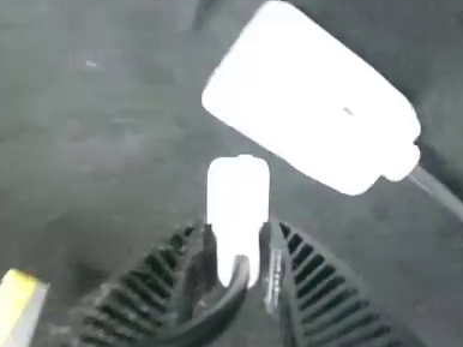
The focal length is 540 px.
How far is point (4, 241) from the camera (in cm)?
19.4
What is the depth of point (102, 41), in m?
0.157
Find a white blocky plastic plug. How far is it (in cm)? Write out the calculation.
Position in the image: (290, 87)
Endpoints: (233, 47), (412, 169)
Size in pixels = √((412 − 233)² + (169 − 47)²) = 217 px
Real size ≈ 5.9 cm
Depth = focal length × real size ÷ size in pixels = 540 × 5.9 ÷ 217 = 14.7 cm
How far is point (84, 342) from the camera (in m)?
0.089
